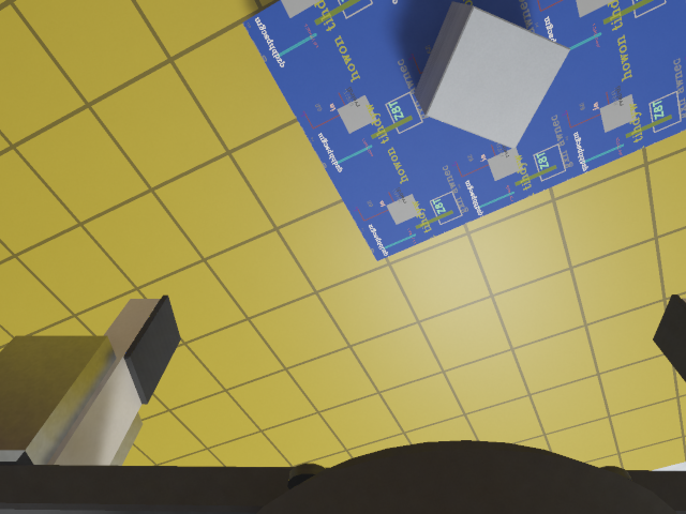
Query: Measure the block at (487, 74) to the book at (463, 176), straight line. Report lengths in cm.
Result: Looks like 7.2 cm.
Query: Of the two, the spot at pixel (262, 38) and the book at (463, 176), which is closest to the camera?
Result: The spot at pixel (262, 38) is nearer.
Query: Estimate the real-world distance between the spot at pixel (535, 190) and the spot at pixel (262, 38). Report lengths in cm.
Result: About 15.9 cm apart.
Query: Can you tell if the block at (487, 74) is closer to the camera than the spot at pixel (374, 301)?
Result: Yes
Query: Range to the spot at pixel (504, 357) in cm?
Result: The depth is 34.4 cm.
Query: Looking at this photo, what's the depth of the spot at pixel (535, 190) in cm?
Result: I'd estimate 24.5 cm.
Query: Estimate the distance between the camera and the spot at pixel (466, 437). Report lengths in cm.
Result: Maybe 39.2 cm.
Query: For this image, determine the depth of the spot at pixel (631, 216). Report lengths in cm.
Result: It's 28.1 cm away.
